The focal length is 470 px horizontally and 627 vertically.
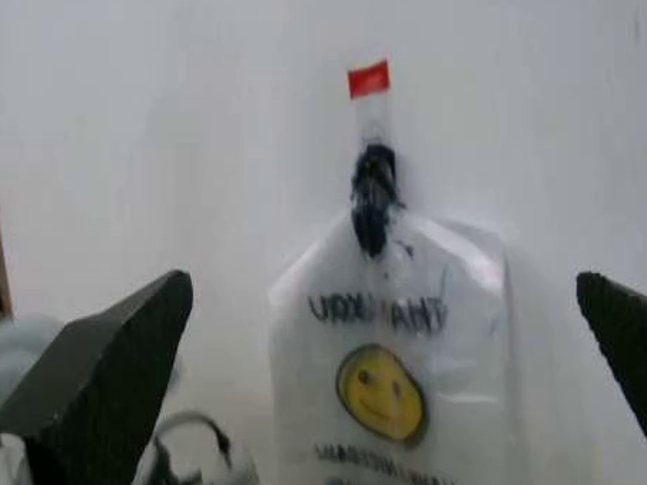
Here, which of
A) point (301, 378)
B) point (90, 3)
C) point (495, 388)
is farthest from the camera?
point (90, 3)

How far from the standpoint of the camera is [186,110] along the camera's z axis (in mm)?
682

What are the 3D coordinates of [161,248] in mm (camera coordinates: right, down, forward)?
(-253, 7, 731)

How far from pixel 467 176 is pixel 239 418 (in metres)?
0.42

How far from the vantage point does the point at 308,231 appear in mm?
609

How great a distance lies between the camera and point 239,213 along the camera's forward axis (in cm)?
65.7

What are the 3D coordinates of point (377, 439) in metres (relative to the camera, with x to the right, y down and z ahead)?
(0.067, 0.184, 0.567)

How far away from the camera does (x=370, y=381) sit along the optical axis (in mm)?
571

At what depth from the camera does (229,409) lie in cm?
70.0

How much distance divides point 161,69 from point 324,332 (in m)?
0.38

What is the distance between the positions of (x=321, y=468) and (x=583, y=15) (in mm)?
497

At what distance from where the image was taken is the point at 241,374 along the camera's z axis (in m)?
0.68

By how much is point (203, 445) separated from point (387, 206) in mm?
429

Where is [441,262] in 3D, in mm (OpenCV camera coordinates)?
(128, 16, 499)

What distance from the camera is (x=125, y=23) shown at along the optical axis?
2.350ft

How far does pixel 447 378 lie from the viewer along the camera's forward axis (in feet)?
1.63

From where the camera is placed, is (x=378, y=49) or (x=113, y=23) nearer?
(x=378, y=49)

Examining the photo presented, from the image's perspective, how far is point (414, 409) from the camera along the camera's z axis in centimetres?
52.3

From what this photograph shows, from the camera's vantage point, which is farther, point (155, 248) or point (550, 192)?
point (155, 248)

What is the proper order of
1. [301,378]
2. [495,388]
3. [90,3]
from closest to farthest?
[495,388] < [301,378] < [90,3]

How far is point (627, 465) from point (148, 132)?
2.307 ft

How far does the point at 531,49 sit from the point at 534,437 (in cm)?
31.2

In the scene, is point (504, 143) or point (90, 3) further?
point (90, 3)
